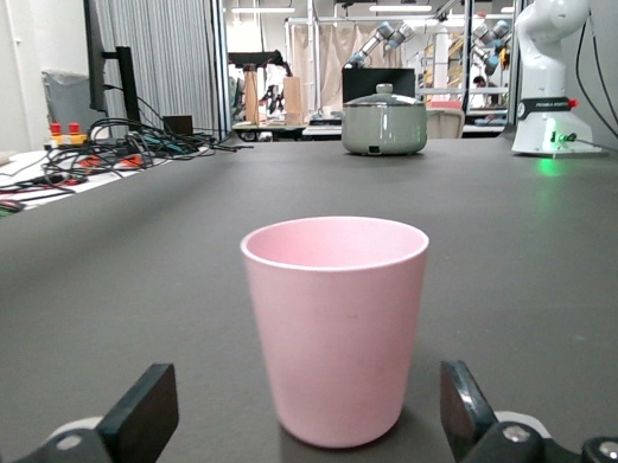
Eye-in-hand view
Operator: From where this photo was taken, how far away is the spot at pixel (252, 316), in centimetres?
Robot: 30.8 cm
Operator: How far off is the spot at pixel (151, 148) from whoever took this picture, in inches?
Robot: 55.7 in
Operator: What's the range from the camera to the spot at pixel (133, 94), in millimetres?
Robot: 1457 mm
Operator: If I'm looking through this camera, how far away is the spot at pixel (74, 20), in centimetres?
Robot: 277.1 cm
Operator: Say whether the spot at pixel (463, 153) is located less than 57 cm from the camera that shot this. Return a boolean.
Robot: false
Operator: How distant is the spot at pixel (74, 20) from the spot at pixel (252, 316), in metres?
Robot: 3.099 m
